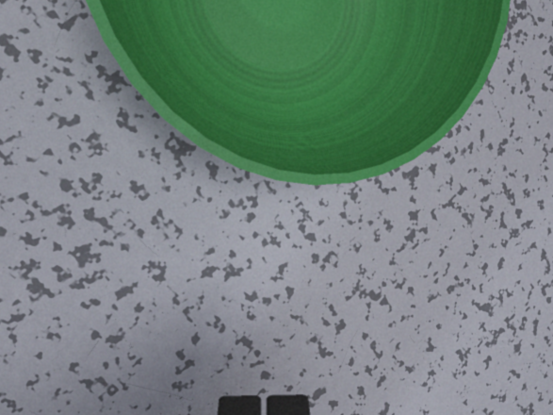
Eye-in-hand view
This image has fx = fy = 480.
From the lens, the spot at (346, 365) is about 20 cm away.
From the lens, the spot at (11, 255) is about 15 cm away.
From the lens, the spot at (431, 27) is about 17 cm away.
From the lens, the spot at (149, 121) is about 16 cm away.
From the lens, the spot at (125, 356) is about 17 cm away.
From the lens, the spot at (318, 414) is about 20 cm away.
